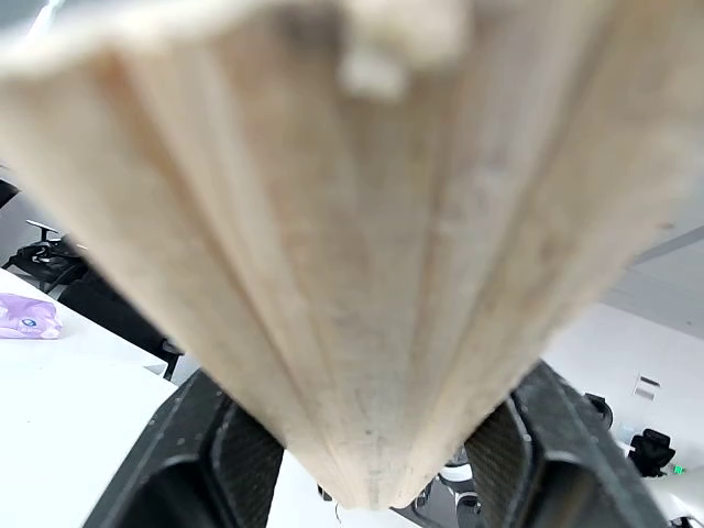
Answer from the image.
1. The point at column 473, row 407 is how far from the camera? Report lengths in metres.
Close to 0.064 m.
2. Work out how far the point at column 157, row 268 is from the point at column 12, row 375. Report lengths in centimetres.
It comes to 71.6 cm.
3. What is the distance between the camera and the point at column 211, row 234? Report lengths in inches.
1.8 in.
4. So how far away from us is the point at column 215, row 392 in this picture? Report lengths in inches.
Somewhere near 2.4 in.
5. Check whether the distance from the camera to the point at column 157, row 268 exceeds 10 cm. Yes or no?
no
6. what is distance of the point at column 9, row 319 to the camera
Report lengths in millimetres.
It's roughly 613 mm from the lens.
